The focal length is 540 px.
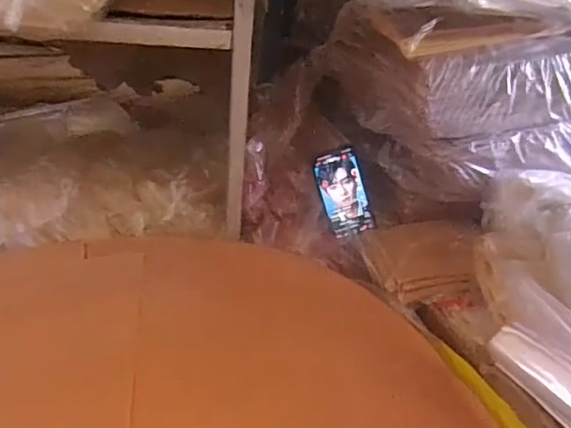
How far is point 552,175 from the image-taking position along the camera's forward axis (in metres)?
0.827

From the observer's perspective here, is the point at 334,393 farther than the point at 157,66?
No

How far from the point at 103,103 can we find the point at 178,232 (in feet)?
1.377

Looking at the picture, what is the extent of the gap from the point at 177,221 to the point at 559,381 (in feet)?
1.983

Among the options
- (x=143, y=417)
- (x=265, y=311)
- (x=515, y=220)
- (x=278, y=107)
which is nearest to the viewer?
(x=143, y=417)

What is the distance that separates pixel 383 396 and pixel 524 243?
328 millimetres

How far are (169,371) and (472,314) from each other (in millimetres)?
396

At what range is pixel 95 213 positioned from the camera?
886 millimetres

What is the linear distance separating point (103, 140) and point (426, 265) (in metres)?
0.625

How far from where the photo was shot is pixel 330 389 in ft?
2.063

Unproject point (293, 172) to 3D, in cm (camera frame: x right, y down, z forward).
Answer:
(1.3, -6.8, 88.5)

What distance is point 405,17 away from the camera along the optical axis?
0.769m

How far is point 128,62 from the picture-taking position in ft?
3.651

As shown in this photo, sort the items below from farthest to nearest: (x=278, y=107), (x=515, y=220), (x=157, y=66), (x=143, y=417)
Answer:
(x=157, y=66) → (x=278, y=107) → (x=515, y=220) → (x=143, y=417)

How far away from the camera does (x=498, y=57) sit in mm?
757

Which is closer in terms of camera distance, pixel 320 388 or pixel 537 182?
pixel 320 388

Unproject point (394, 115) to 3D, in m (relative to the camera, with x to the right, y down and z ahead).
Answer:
(0.170, -0.155, 0.842)

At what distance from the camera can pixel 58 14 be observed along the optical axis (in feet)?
2.051

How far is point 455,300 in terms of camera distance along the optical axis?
0.735 meters

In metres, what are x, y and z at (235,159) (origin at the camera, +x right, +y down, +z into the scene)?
(-0.073, -0.079, 0.784)

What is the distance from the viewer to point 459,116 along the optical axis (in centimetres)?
78.0

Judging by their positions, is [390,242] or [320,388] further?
[390,242]

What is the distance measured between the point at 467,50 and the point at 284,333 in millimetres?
470
